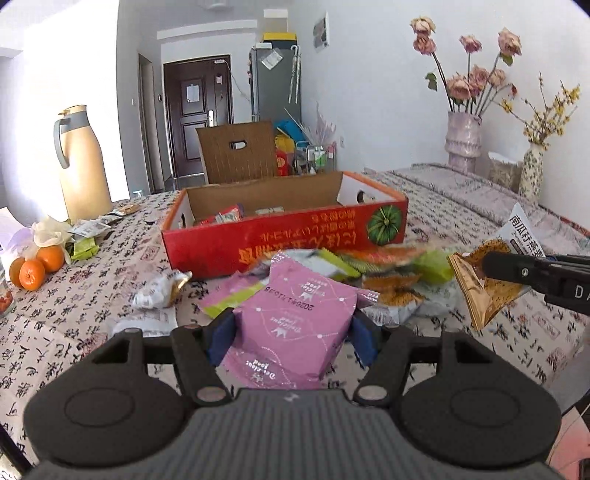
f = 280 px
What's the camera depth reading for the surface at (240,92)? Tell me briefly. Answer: Roughly 165.4 inches.
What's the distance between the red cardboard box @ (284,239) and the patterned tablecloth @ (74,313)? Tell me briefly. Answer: My estimate is 11.7 inches.
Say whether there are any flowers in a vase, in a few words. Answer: Yes, there are.
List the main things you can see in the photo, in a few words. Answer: Cardboard box, snack packets, thermos jug, oranges, flower vases, door
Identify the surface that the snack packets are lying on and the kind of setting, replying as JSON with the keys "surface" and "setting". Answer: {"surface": "table with a patterned cloth", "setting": "indoor room"}
